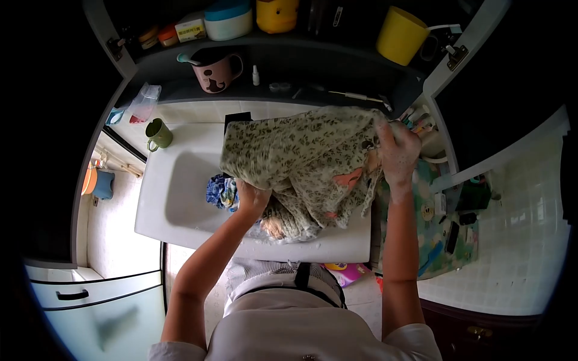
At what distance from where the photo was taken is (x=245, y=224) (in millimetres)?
309

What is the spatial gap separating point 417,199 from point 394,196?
21.64 inches

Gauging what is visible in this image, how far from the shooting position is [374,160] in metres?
0.276

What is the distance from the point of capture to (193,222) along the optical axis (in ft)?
1.949

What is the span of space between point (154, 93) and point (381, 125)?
549 millimetres

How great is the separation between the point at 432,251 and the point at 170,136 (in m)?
1.232

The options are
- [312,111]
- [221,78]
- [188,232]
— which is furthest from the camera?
[188,232]

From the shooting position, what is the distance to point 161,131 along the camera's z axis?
53.7cm

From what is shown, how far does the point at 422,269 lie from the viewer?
0.584 metres

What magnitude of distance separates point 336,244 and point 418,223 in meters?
0.394

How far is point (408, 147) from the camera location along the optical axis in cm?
21.7

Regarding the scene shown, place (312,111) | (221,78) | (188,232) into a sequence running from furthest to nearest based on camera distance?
(188,232) → (221,78) → (312,111)

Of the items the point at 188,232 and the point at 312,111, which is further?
the point at 188,232

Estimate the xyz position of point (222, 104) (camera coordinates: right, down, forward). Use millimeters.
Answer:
(-240, -247, 550)

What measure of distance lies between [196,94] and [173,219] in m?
0.442

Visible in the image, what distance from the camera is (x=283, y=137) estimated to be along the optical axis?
0.230 metres

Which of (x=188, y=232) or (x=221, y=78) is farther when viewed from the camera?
(x=188, y=232)

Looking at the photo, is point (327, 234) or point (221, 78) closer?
point (221, 78)

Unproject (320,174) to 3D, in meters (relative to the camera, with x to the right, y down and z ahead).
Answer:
(0.045, -0.007, 0.321)

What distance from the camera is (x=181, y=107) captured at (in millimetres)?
549

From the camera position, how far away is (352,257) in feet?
1.847

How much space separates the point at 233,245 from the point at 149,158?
593 mm

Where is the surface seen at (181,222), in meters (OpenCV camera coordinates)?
(-0.410, 0.158, 0.571)
